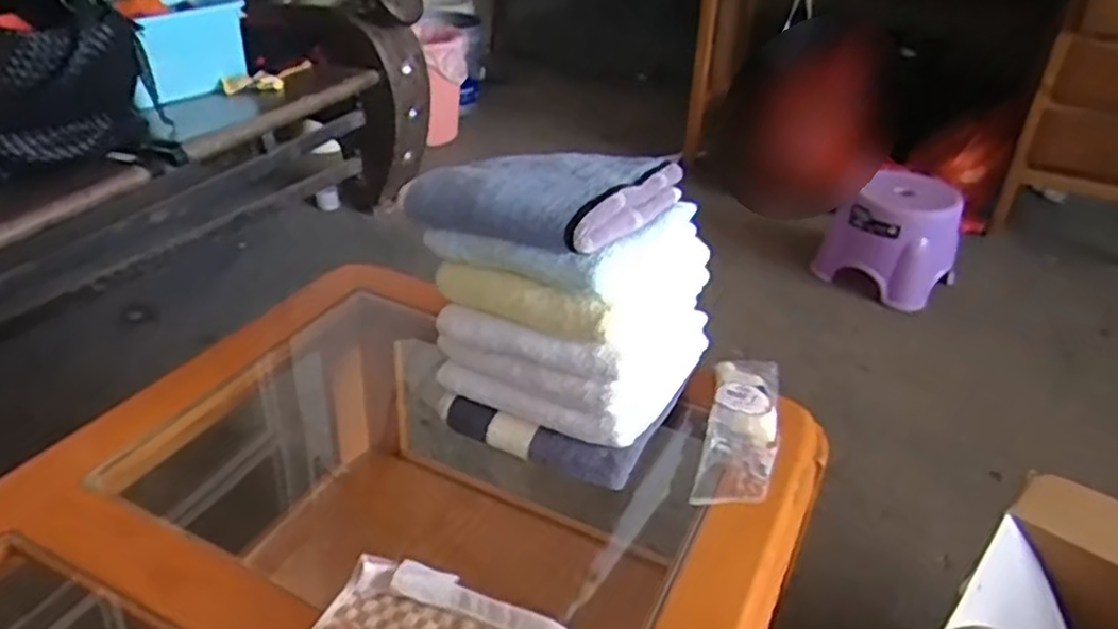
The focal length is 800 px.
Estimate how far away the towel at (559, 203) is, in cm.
65.2
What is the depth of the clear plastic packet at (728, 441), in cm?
71.0
